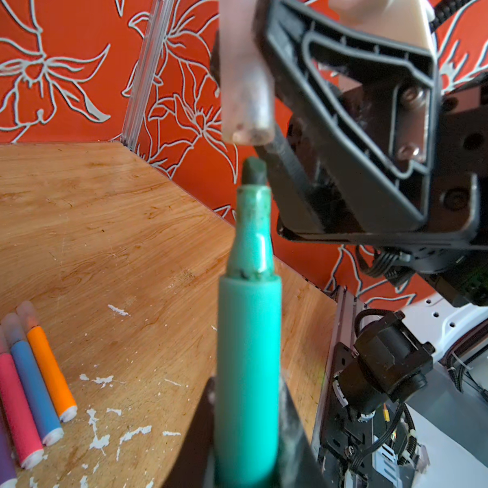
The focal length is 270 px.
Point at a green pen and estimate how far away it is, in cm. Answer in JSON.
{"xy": [247, 322], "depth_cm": 5.7}
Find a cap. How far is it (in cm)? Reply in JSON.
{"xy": [245, 76], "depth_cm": 7.2}
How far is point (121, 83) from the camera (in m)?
0.720
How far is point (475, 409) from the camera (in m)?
0.559
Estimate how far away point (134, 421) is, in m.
0.278
